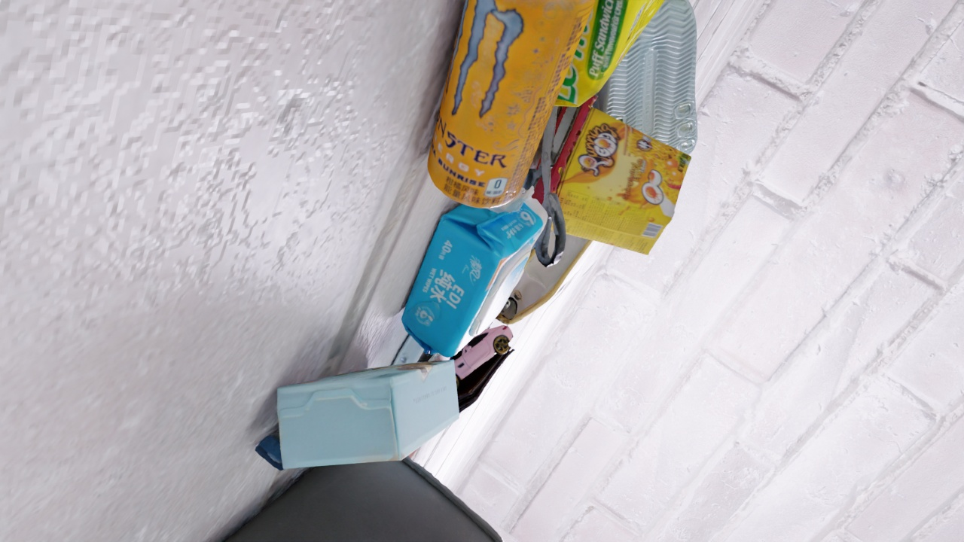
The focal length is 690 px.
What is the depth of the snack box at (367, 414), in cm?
48.3
